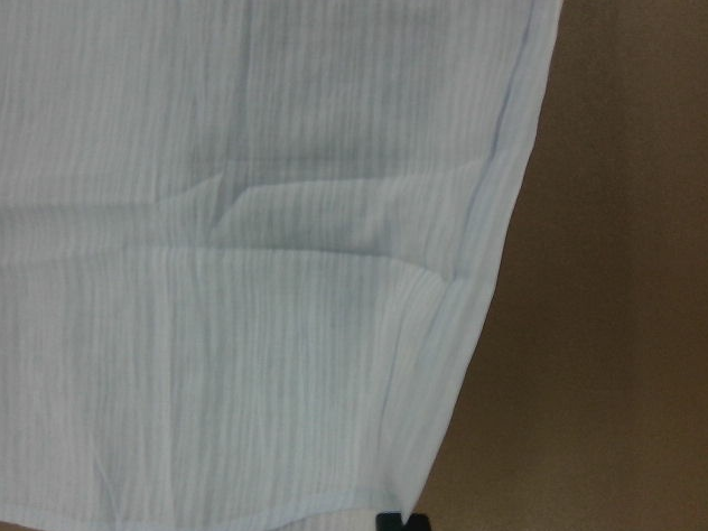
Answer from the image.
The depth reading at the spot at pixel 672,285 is 200 mm.
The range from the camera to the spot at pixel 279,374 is 221 mm.
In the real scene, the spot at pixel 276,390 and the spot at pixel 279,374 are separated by 7 mm, point to point.
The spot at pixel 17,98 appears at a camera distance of 232 mm.
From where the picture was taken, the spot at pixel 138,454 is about 231 mm away.
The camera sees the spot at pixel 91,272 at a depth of 230 mm.
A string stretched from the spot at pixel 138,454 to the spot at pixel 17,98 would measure 168 mm.
